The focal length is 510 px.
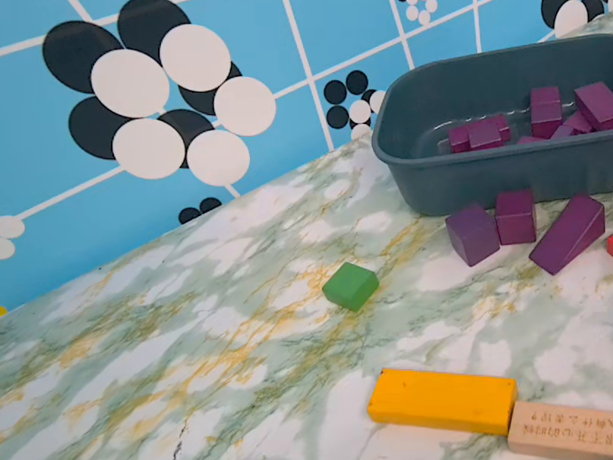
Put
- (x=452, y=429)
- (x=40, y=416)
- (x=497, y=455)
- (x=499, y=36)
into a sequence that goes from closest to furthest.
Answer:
(x=497, y=455)
(x=452, y=429)
(x=40, y=416)
(x=499, y=36)

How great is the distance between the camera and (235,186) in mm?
603

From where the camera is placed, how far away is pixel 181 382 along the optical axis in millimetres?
429

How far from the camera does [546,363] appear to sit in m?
0.30

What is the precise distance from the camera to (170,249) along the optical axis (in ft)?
1.86

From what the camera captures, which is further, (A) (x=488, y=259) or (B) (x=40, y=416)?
(B) (x=40, y=416)

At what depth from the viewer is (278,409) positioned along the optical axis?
14.66 inches

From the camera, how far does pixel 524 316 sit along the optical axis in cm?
33.3

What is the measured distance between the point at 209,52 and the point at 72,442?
1.049 feet

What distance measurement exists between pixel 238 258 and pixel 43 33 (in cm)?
21.4

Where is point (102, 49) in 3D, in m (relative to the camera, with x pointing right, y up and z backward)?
(-0.154, 0.139, -0.523)

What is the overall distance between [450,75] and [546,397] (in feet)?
1.07

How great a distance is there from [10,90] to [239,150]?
0.565 feet

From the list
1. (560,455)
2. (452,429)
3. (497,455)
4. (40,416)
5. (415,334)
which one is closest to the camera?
(560,455)

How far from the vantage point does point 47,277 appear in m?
0.60

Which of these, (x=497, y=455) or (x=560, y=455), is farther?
(x=497, y=455)

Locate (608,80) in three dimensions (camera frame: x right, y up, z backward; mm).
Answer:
(286, 140, -440)

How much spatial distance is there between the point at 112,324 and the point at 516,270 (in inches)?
13.54

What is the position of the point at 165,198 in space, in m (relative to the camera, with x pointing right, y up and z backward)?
(-0.125, 0.028, -0.592)

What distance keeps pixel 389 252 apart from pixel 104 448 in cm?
23.5

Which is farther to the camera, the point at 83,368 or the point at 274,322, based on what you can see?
the point at 83,368

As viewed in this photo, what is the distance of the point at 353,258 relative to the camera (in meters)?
0.45

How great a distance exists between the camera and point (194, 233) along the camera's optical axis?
0.57 m
